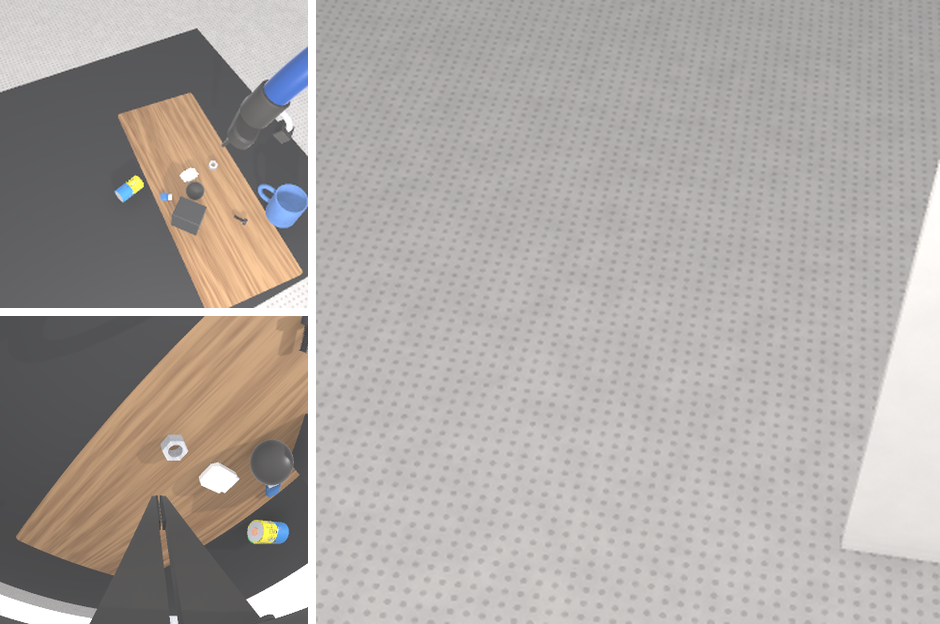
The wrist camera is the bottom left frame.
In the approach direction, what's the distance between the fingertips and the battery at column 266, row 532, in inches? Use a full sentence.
Along the tool axis, the battery at column 266, row 532 sits beyond the tool tip by 3.6 inches.
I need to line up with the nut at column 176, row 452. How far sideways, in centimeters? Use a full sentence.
To be in line with the nut at column 176, row 452, the fingertips should slide 1.9 centimeters to the right.
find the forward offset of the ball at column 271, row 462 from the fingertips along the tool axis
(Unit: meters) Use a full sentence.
To be level with the ball at column 271, row 462, the gripper must still advance 0.040 meters.
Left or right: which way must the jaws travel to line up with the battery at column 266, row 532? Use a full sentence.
From the hand's current position, the battery at column 266, row 532 is to the right.
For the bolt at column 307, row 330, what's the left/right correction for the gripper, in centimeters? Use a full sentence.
The lateral shift required before the jaws line up with the bolt at column 307, row 330 is 12.1 centimeters to the right.
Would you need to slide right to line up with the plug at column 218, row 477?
yes
